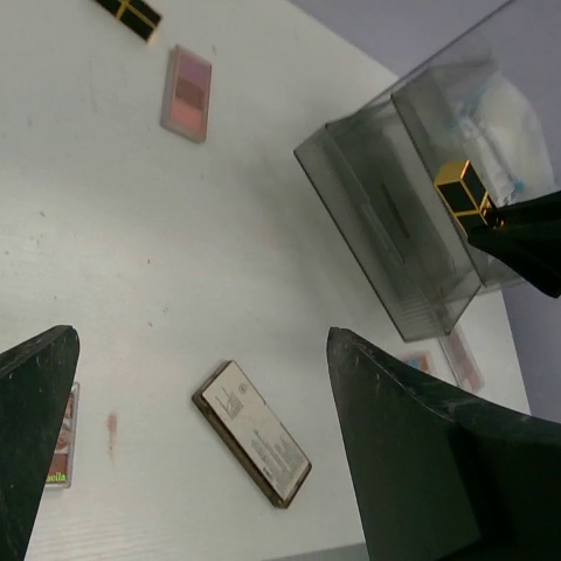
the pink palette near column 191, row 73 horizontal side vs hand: Left
